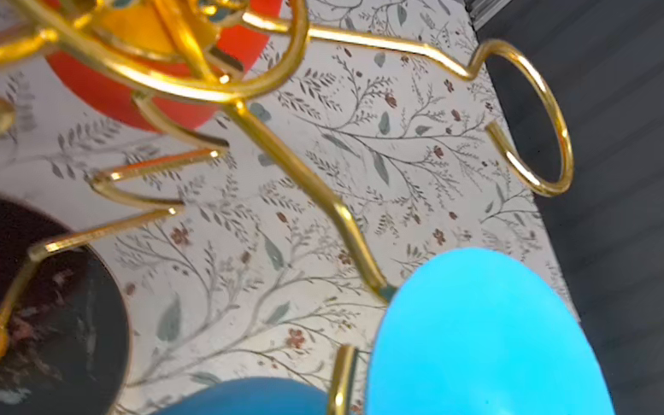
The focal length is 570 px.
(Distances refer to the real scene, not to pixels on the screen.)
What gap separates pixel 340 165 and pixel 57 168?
0.226 meters

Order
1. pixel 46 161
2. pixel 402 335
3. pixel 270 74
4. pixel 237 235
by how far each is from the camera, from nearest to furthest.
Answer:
pixel 402 335, pixel 270 74, pixel 46 161, pixel 237 235

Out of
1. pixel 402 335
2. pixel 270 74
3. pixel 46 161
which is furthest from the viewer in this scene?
pixel 46 161

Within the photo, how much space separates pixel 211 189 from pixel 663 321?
1.821 feet

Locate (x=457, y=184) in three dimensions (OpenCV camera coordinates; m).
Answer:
(0.147, -0.024, 0.647)

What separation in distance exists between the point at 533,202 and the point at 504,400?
2.177 ft

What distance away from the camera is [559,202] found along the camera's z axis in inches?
30.46

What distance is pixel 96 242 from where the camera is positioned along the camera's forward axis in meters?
0.409

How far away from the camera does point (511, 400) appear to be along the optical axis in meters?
0.108

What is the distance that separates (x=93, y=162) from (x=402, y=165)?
28.6 centimetres

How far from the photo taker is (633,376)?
681 mm

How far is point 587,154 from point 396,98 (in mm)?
290

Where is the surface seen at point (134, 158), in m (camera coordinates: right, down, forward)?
(-0.128, -0.028, 0.449)

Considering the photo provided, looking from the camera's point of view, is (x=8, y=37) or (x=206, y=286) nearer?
(x=8, y=37)

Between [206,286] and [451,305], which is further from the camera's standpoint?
[206,286]

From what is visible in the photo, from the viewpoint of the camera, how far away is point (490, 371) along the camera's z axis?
0.357 ft

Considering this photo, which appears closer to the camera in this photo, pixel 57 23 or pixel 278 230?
pixel 57 23

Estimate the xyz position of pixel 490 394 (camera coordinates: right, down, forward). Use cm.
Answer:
(3.1, 3.4, 10.6)

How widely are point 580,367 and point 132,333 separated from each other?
1.075 ft

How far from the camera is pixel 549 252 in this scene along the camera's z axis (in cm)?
70.5

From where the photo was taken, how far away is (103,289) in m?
0.379

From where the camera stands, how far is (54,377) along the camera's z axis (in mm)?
345

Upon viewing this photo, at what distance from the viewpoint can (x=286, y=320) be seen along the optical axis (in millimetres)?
457
